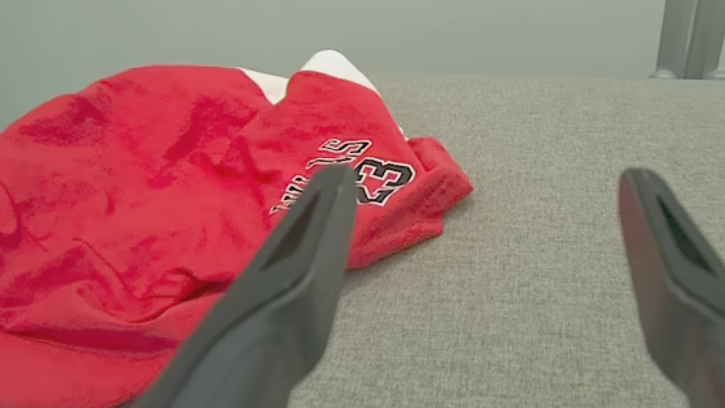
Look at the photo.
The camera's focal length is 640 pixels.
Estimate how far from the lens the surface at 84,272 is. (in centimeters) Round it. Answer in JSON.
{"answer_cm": 27}

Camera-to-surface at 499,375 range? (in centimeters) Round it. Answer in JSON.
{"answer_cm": 23}

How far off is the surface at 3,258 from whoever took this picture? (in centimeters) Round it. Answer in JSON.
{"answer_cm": 28}

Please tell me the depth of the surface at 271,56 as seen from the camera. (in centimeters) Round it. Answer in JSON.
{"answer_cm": 80}

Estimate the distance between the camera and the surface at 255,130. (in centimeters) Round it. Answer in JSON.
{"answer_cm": 34}

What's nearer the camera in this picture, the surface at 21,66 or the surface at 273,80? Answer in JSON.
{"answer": "surface at 273,80"}

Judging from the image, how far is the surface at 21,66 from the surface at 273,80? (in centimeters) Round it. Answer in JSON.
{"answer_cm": 61}

